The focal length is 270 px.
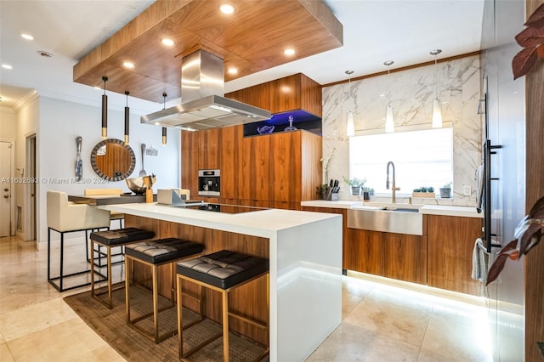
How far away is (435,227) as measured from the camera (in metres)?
2.80

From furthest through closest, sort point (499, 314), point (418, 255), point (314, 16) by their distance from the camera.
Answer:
point (418, 255) > point (314, 16) > point (499, 314)

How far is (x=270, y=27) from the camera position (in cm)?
212

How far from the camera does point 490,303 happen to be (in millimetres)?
2080

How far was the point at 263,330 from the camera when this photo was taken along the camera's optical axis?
1964 mm

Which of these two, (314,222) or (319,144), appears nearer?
(314,222)

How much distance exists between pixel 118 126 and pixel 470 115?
6126 mm

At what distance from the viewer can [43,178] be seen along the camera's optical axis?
472 cm

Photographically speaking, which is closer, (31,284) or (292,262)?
(292,262)

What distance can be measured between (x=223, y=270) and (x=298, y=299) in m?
0.53

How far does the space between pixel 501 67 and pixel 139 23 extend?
2502mm

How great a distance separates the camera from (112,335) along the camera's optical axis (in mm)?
2086

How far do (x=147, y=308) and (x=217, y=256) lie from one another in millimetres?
1208

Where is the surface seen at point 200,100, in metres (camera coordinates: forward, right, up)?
(2.29, -0.61, 0.68)

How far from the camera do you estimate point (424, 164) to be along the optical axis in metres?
3.46

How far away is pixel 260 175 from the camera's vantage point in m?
4.11

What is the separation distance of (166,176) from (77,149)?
1.93 meters

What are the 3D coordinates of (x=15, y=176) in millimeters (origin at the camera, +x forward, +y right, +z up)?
(5844, -5538, 101)

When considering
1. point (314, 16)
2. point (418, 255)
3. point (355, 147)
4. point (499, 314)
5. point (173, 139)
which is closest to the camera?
point (499, 314)

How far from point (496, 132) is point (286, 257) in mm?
1354

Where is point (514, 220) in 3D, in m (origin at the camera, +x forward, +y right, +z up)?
(1.03, 0.92, -0.15)

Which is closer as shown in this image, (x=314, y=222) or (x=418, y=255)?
(x=314, y=222)

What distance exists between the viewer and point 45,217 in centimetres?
473
